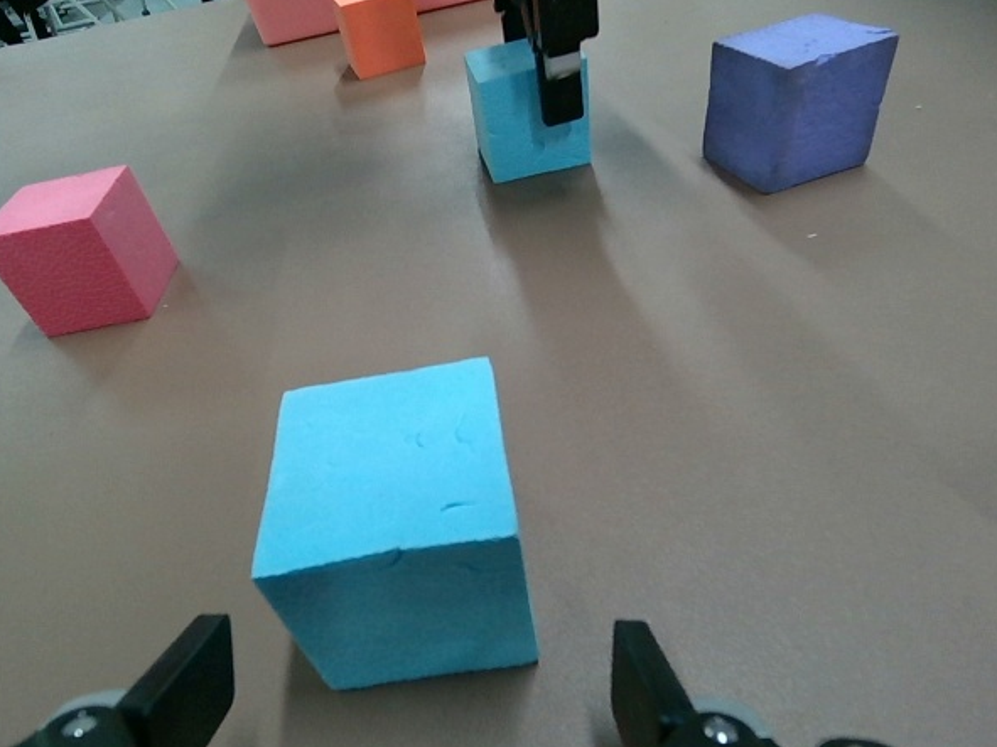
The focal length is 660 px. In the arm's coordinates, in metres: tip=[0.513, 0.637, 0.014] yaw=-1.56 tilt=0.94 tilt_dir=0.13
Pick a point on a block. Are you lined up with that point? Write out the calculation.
Block: pixel (392, 521)
Spot straight below the gripper: (428, 633)
Error right in the picture ~ -0.001 m
Error up in the picture ~ 0.009 m
Picture right, in the arm's axes = (cos(yaw), sin(yaw)) = (cos(-1.56), sin(-1.56)) = (0.011, -1.000)
Picture up, in the arm's axes = (-sin(yaw), cos(yaw)) = (1.000, 0.011)
Move = error right * picture right + error up * picture up = -0.001 * (0.011, -1.000) + 0.009 * (1.000, 0.011) = (0.009, 0.001) m
Goal = tip + move = (0.513, 0.637) + (0.009, 0.001) = (0.522, 0.638) m
Length of the move = sqrt(0.009**2 + 0.001**2) = 0.009 m
Lined up (within 0.02 m)? 0.009 < 0.02, so yes
